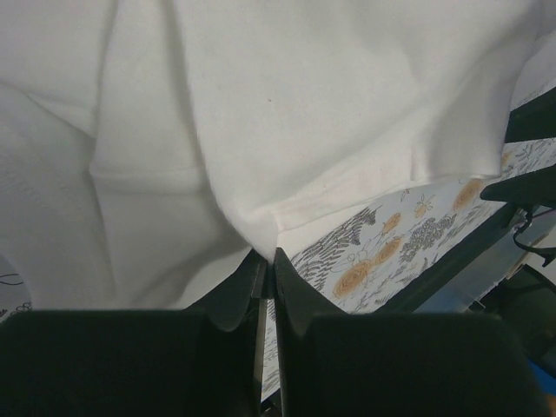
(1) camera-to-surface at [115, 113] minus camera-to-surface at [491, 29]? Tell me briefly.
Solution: About -2.2 in.
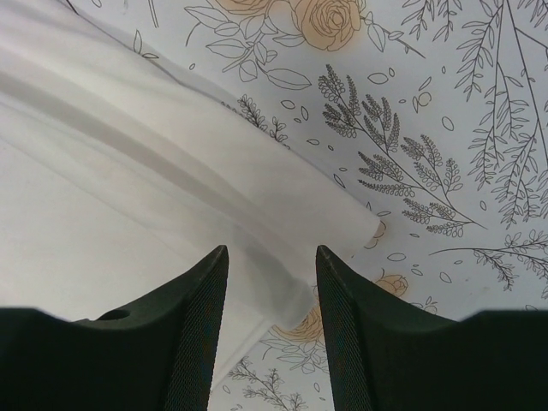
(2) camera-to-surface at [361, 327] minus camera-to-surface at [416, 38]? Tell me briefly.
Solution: About -2.9 in.
